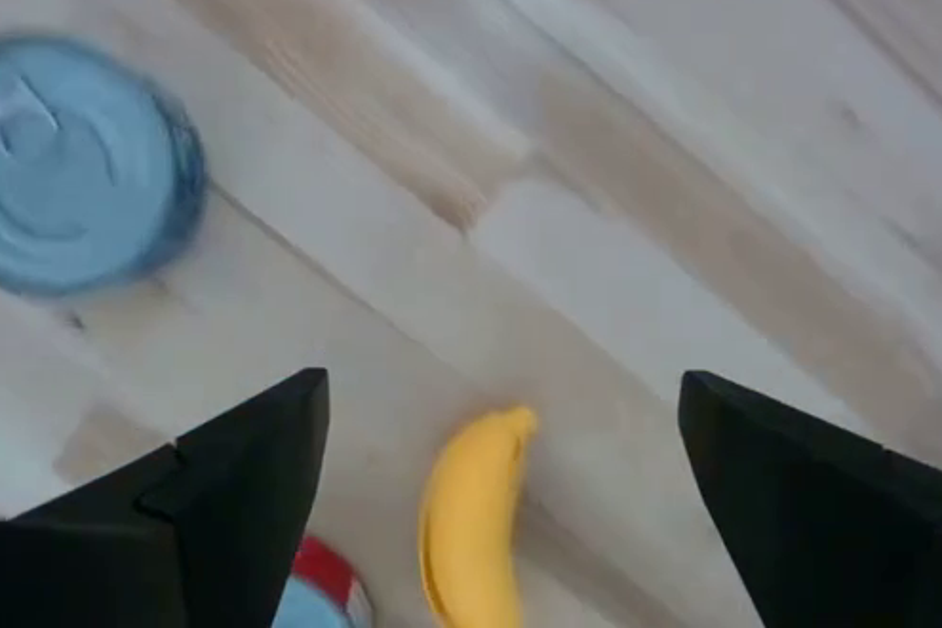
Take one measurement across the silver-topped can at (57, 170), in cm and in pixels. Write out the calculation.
Real span ≈ 8.5 cm
Edge pixels: (57, 37), (57, 294)
Span in the image = 294 − 37 = 257 px
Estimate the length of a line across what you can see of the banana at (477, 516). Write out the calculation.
Real span ≈ 3.5 cm
Edge pixels: (421, 512), (512, 519)
Span in the image = √((512 − 421)² + (519 − 512)²) = 91 px
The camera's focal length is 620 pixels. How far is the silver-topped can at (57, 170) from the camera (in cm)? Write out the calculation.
Depth = focal length × real span ÷ span in the image = 620 × 8.5 ÷ 257 = 20.5 cm
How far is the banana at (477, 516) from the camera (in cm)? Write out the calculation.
Depth = focal length × real span ÷ span in the image = 620 × 3.5 ÷ 91 = 23.8 cm
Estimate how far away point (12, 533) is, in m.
0.04
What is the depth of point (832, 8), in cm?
23.4
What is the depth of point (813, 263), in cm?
24.5
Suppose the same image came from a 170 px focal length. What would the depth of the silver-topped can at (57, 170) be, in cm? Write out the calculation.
Depth = focal length × real span ÷ span in the image = 170 × 8.5 ÷ 257 = 5.6 cm
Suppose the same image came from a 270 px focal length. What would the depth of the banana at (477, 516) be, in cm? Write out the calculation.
Depth = focal length × real span ÷ span in the image = 270 × 3.5 ÷ 91 = 10.4 cm
